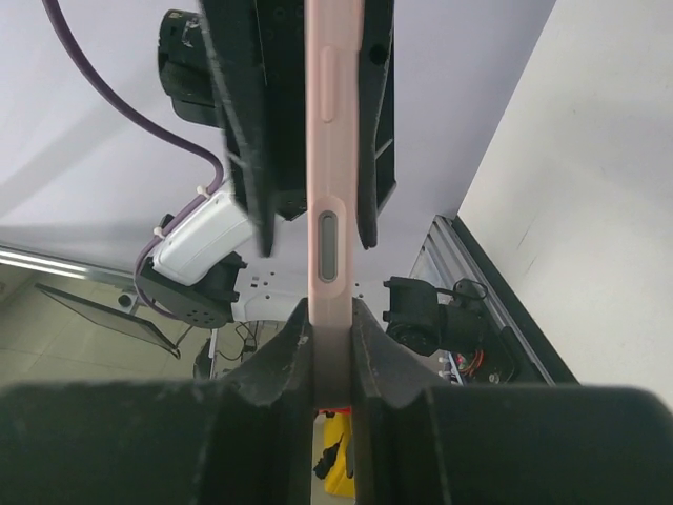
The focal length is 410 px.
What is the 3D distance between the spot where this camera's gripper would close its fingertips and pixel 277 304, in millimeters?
350

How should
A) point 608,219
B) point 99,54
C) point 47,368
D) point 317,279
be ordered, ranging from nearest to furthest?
point 317,279 < point 608,219 < point 99,54 < point 47,368

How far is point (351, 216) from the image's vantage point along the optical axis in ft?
0.355

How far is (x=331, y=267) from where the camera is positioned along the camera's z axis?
0.110 meters

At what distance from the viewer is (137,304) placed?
0.821m

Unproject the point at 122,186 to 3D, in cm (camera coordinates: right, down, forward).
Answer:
(-39.3, -13.1, 74.3)

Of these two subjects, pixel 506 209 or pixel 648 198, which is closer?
pixel 648 198

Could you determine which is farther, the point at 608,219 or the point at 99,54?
the point at 99,54

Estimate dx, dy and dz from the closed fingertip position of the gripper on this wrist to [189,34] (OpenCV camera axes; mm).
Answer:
(-89, -154, 97)

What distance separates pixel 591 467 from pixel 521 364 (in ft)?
1.618

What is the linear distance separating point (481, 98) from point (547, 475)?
0.777m

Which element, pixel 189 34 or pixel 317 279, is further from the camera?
pixel 189 34

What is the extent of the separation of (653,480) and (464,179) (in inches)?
31.65

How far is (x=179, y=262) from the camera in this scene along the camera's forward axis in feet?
1.406

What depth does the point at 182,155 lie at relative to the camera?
71.9 centimetres

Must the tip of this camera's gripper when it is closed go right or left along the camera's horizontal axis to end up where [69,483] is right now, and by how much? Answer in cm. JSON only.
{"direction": "left", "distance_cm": 1.8}

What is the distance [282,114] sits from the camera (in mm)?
173

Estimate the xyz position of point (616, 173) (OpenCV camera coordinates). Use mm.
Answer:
(278, -85, 405)

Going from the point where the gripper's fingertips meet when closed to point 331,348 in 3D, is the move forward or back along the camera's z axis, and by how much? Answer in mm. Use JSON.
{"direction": "back", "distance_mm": 37}

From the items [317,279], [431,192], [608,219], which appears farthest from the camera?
[431,192]

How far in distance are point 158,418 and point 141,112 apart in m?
0.772

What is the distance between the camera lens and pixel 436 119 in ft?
2.381

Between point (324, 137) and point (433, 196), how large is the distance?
73.0cm

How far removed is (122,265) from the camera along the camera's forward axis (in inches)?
32.76

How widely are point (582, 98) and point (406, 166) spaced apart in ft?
1.089

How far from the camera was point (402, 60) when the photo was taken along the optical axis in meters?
0.671

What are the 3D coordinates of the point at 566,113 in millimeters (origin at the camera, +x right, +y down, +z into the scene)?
(281, -179, 501)
